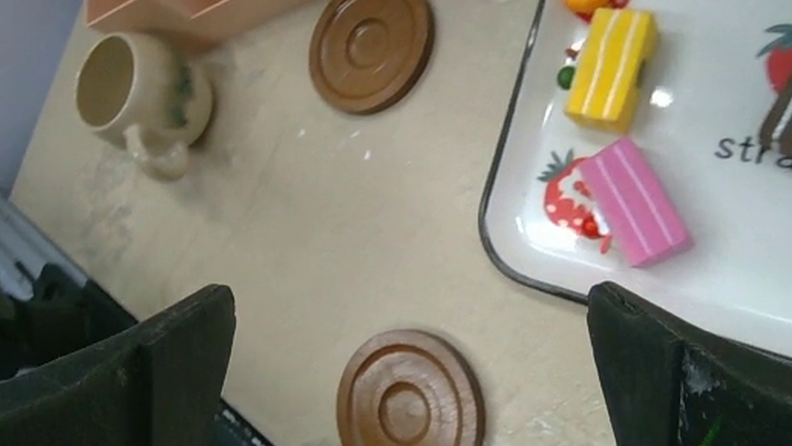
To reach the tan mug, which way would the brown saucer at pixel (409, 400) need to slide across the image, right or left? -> Left.
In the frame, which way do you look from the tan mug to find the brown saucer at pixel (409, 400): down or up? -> Down.
